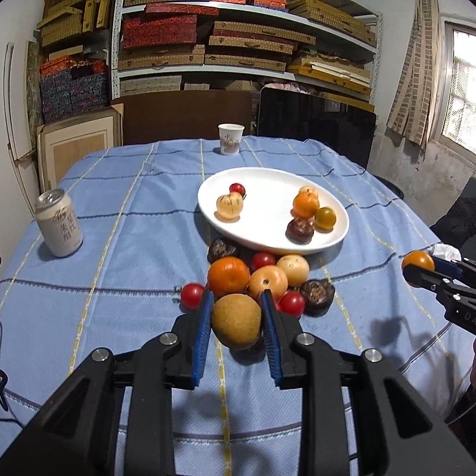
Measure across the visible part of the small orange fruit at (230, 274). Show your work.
Actual size ≈ 4.6 cm
Endpoints: (207, 280), (249, 271)
Apparent size = √((249 − 207)² + (280 − 271)²) = 43 px
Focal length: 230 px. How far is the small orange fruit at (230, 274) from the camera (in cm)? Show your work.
Depth = focal length × actual size ÷ apparent size = 230 × 4.6 ÷ 43 = 24.6 cm
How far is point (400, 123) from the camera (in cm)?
113.3
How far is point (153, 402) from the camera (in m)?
0.045
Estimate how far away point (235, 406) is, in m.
0.159
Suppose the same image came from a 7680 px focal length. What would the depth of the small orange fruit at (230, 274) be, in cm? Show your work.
Depth = focal length × actual size ÷ apparent size = 7680 × 4.6 ÷ 43 = 821.6 cm
